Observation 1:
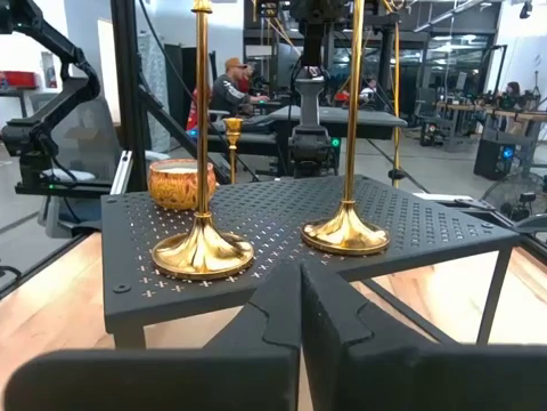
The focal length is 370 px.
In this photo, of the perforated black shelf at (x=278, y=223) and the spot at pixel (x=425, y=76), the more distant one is the spot at pixel (x=425, y=76).
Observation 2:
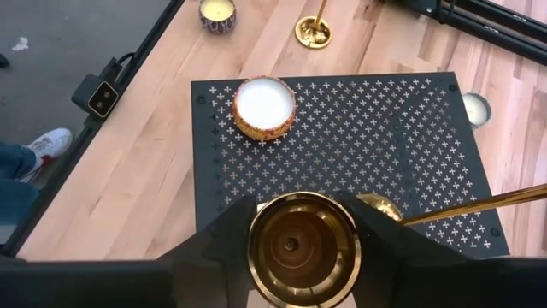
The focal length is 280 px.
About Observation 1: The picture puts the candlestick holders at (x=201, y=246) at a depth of 22.9 centimeters.
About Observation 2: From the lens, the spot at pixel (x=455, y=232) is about 28.9 centimeters away.
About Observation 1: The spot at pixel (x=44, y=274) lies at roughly 48.4 centimeters from the camera.
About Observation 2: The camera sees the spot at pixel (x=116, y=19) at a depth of 138.5 centimeters.
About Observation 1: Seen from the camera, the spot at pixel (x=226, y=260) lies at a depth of 22.9 centimeters.
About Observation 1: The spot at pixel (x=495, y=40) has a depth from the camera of 479.0 centimeters.
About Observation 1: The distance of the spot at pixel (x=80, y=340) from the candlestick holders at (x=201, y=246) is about 23.0 centimeters.
